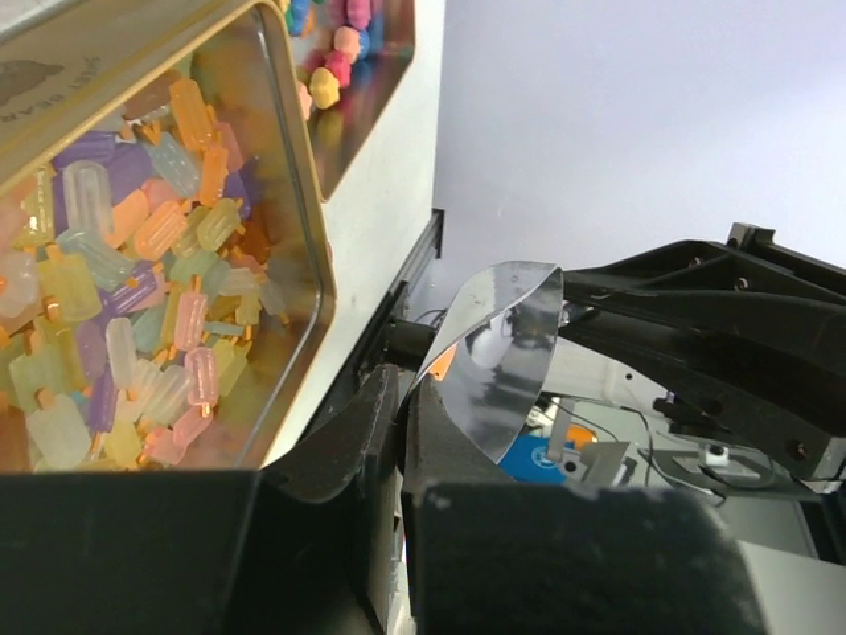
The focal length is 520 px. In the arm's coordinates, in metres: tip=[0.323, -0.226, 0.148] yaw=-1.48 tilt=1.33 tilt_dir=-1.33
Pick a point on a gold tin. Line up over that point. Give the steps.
Gold tin: at (74, 58)
Where the gripper would land: (59, 313)
Error right in the image ≈ 0.034 m
Error up in the image ≈ 0.071 m
Image right, in the arm's axes = (cos(yaw), sin(yaw)) = (cos(-1.48), sin(-1.48)) = (0.091, -0.996)
Image up, in the arm's axes = (-sin(yaw), cos(yaw)) = (0.996, 0.091)
Move = error right * image right + error up * image up = 0.034 * (0.091, -0.996) + 0.071 * (0.996, 0.091) = (0.074, -0.027) m
New position = tip + move = (0.323, -0.226) + (0.074, -0.027) = (0.397, -0.253) m
Distance to move = sqrt(0.074^2 + (-0.027)^2) = 0.079 m
Lined up before moving (within 0.02 m)? 0.079 >= 0.02, so no
